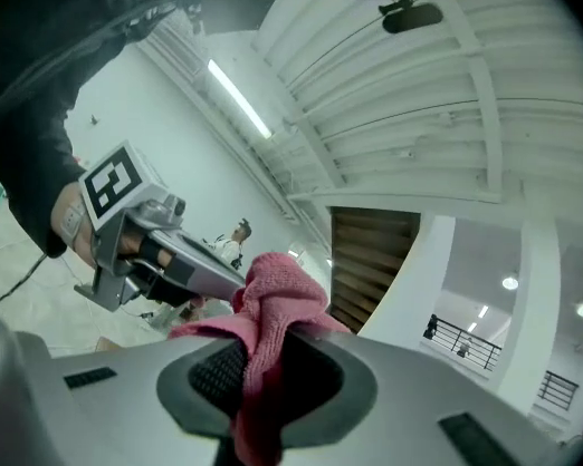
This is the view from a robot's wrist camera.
> The pink cloth at x=275, y=293 and the surface at x=181, y=154: which of them is farther from the lens?
the surface at x=181, y=154
> Distance of the surface at x=123, y=298 from the lens?
about 0.4 ft
> What's the camera depth reading for the surface at x=256, y=318?
about 0.3 ft
> Tell me the distance from the camera to the surface at x=328, y=239.
about 11.9 ft
> Check: the surface at x=153, y=120 nearer than 3 ft to camera?
no
> Depth ordering question: the surface at x=198, y=153 in front of the surface at x=246, y=258 relative to the camera?
yes
> How far apart, point to point, are the surface at x=198, y=153 and the pink cloth at x=275, y=293?
about 11.0 ft
